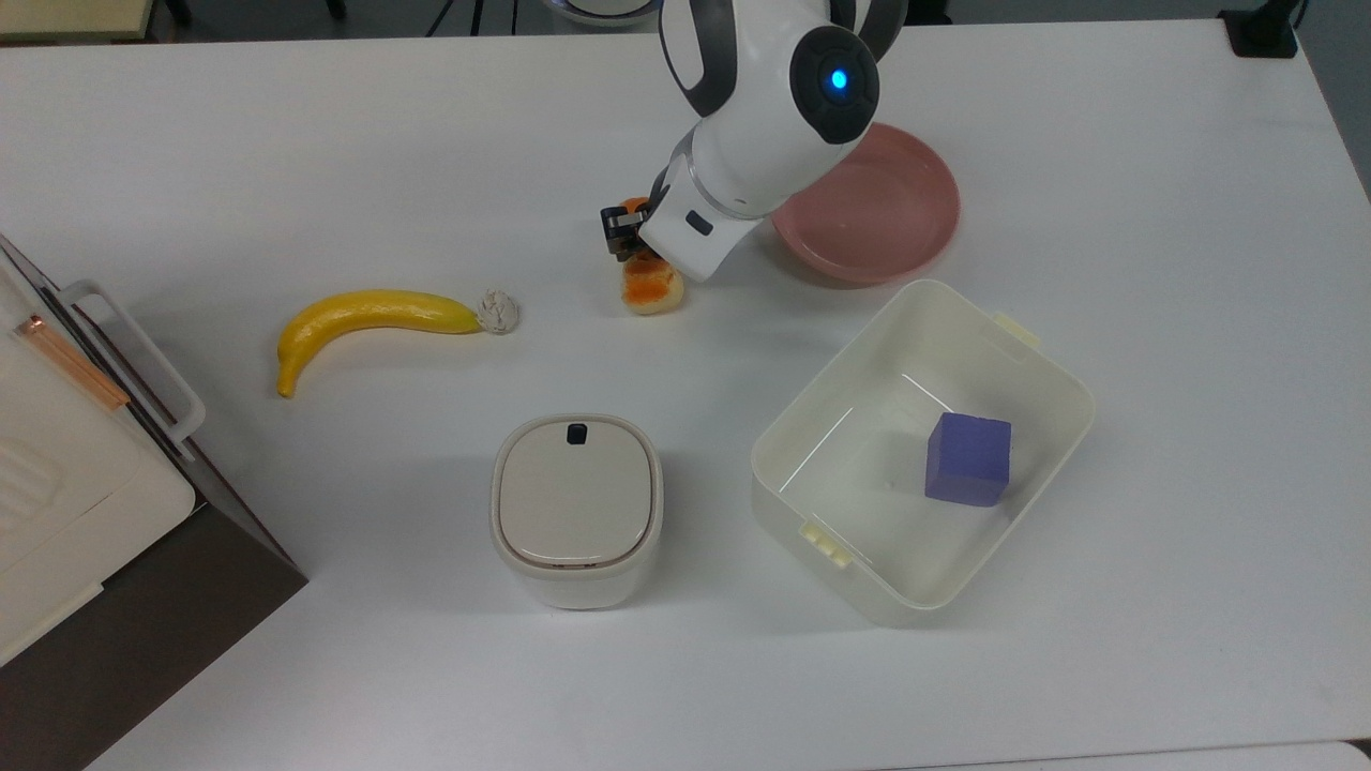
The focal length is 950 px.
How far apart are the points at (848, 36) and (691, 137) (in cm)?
14.6
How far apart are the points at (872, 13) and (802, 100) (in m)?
0.129
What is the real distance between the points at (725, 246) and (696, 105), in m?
0.107
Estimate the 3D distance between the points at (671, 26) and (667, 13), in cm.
1.0
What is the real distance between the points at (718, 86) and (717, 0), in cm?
5.3
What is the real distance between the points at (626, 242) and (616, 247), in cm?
1.6
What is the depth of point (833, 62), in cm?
59.6
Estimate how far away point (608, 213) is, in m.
0.808
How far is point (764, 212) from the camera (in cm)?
71.4
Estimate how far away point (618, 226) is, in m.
0.809
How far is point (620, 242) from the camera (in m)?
0.840
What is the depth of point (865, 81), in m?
0.607
